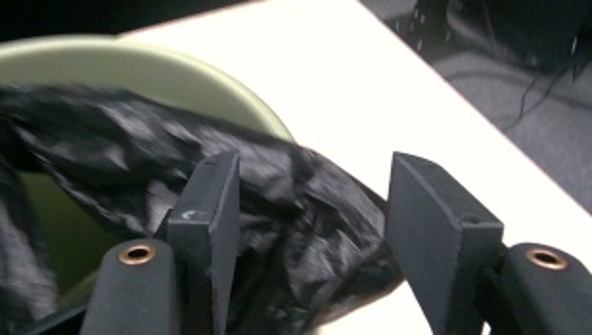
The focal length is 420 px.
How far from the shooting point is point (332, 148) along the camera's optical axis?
422mm

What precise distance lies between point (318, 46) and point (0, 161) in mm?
421

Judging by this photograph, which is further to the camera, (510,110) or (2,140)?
(510,110)

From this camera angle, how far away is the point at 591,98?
152.6 cm

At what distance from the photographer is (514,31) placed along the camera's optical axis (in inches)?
58.92

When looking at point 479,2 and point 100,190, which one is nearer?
point 100,190

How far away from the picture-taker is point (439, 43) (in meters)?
1.63

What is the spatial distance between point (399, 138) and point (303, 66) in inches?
5.81

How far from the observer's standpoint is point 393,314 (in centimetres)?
32.7

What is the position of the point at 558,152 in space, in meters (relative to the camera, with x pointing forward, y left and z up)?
(1.368, -0.836, 0.050)

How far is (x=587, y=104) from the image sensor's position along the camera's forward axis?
59.35 inches

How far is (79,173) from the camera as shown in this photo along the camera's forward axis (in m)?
0.15

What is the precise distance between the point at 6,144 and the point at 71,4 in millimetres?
1107

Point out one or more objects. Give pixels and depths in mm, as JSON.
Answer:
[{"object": "bag", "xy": [58, 133], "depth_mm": 149}]

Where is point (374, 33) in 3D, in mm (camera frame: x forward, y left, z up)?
(543, -102, 175)

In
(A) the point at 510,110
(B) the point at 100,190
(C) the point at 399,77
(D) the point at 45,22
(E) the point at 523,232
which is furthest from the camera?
(A) the point at 510,110

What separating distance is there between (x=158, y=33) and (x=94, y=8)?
72.4 centimetres

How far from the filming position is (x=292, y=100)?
0.46 meters
